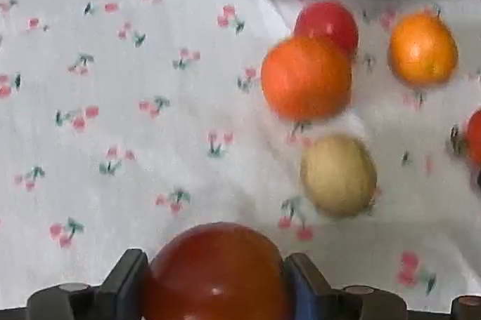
Query: Which object has the greater depth, the small red tomato at pixel (326,20) or the small tan fruit at pixel (338,169)?
a. the small red tomato
b. the small tan fruit
Result: a
Query: Would a 0.064 m slot accommodate the small tan fruit at pixel (338,169) widthwise?
a. Yes
b. No
Result: a
Query: Can you measure the small red tomato at pixel (326,20) to the small tan fruit at pixel (338,169)?
a. 0.078 m
b. 0.049 m
Result: a
